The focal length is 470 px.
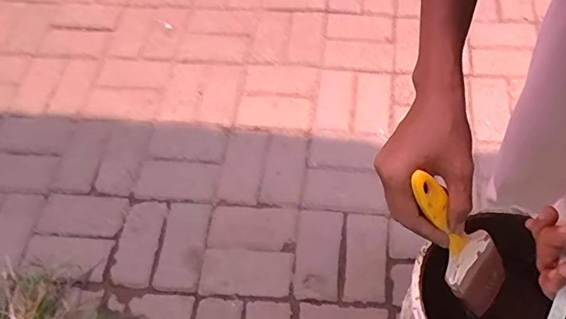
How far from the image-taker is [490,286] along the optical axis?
460 millimetres

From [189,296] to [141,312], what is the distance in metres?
0.107

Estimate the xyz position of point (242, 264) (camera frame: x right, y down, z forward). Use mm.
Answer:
(-90, 244, 1130)

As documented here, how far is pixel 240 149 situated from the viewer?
4.184 ft

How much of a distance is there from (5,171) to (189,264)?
0.582 meters

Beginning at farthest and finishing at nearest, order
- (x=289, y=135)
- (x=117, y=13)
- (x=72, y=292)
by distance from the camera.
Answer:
(x=117, y=13) > (x=289, y=135) > (x=72, y=292)

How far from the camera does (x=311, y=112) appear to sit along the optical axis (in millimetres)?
1305

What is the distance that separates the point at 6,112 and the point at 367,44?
1.086 meters

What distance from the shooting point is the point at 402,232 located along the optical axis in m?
1.114

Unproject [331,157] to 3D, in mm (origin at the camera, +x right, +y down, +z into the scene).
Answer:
(128, -4, 1226)

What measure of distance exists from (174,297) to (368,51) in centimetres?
86.0

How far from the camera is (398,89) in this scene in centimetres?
134.2

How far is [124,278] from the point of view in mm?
1156

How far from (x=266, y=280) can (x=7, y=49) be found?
45.27 inches

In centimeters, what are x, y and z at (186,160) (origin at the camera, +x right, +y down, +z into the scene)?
(-25.2, 0.1, 129.4)

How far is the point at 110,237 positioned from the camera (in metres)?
1.204

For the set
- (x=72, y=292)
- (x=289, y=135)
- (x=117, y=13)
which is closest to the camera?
(x=72, y=292)

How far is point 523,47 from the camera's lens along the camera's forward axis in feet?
4.264

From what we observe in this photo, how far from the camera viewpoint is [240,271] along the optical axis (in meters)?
1.122

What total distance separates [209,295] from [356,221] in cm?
37.8

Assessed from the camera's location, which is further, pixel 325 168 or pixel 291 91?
pixel 291 91

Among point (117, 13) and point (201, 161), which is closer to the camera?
point (201, 161)
